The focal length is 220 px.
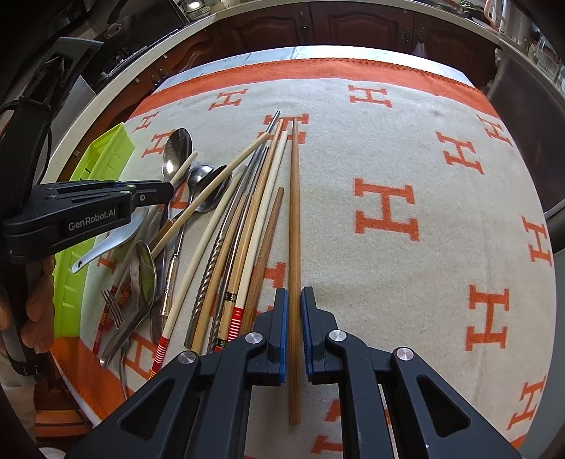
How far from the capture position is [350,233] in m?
0.139

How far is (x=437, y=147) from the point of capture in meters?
0.153

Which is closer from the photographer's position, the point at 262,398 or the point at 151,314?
the point at 262,398

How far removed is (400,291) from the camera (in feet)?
0.393

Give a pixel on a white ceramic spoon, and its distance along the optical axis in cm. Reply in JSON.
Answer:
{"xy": [116, 237], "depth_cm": 16.5}

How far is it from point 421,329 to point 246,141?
0.209 meters

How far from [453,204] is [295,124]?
0.514 ft

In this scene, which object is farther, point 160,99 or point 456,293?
point 160,99

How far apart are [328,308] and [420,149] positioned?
15.5cm

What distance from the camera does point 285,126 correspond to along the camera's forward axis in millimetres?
186

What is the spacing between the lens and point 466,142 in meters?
0.150

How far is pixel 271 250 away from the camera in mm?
144

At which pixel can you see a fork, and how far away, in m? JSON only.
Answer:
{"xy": [113, 307], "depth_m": 0.137}

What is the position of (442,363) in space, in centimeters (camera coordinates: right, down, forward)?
(9.5, 7.7, 9.6)

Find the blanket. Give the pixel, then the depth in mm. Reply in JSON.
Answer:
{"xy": [406, 148], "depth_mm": 156}

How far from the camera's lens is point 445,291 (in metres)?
0.113

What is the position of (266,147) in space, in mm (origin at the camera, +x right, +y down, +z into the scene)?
(-23, -84, 178)

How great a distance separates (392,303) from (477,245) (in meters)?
0.085

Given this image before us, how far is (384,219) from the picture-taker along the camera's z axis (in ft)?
0.452
